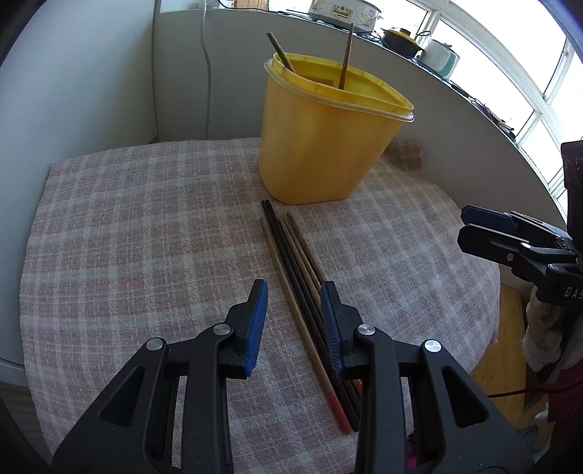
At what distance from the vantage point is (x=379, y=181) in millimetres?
338

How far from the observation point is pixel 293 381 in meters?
0.151

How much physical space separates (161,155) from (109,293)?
0.585ft

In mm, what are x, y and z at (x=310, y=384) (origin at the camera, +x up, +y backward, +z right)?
(-119, -152, 16)

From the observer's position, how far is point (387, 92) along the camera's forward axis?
0.197 meters

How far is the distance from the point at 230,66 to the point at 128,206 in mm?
295

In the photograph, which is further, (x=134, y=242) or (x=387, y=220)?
(x=387, y=220)

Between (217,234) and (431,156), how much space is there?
0.356m

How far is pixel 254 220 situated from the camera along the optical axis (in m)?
0.226

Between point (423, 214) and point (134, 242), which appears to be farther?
point (423, 214)

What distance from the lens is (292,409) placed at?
0.137m

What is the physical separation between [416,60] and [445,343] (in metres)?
0.899

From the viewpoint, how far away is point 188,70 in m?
0.319

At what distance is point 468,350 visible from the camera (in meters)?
0.198

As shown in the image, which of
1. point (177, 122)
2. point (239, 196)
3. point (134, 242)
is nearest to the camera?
point (134, 242)

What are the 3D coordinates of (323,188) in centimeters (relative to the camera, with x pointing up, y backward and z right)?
(5.1, -24.4, 3.6)

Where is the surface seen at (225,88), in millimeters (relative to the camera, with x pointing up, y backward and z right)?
(270, -339, -121)

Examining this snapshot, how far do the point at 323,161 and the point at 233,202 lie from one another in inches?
3.96

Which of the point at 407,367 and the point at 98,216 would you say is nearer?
the point at 407,367

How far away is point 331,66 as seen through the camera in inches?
8.07

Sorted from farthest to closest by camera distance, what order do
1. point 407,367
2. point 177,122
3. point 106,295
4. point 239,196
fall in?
point 177,122, point 239,196, point 106,295, point 407,367

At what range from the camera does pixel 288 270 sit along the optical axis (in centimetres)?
20.3

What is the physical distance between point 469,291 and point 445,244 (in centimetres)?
8.4
